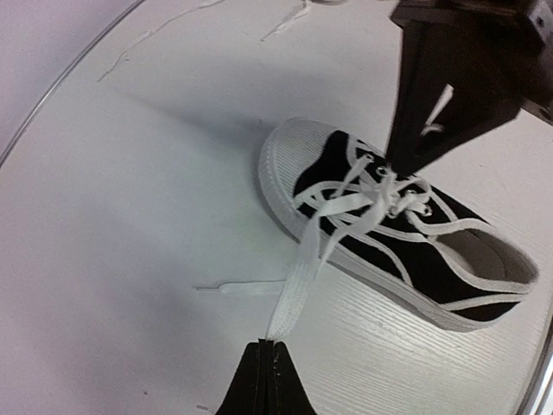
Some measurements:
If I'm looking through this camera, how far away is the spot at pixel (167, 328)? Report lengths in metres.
Its depth is about 0.227 metres.
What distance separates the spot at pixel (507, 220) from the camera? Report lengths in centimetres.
About 23.0 centimetres.
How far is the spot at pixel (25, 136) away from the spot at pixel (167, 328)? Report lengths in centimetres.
That's roughly 35.4 centimetres.
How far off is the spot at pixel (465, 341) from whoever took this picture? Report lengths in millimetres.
It's 199 millimetres away.
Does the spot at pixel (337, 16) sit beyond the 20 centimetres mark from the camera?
Yes.
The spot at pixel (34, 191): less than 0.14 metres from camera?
No.
